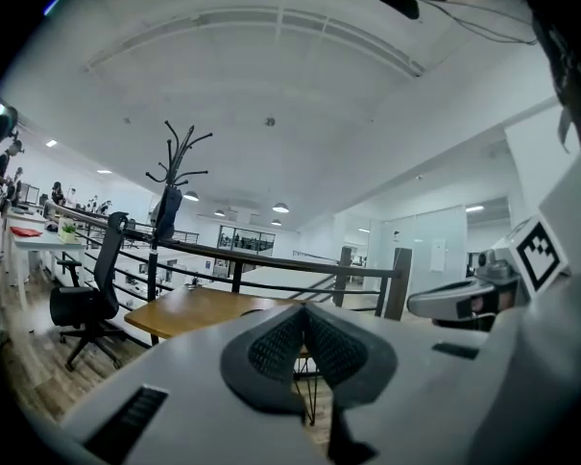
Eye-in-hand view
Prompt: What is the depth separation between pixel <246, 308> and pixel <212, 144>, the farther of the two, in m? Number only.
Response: 2.55

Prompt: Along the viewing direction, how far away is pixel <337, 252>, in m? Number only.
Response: 3.81

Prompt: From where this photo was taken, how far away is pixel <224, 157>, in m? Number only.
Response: 3.82

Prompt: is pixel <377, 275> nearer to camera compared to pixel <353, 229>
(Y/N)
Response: Y.

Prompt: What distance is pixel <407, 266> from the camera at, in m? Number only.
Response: 1.33

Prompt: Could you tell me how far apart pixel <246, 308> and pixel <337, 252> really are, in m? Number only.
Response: 3.42

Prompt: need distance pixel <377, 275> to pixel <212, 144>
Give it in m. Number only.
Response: 4.55

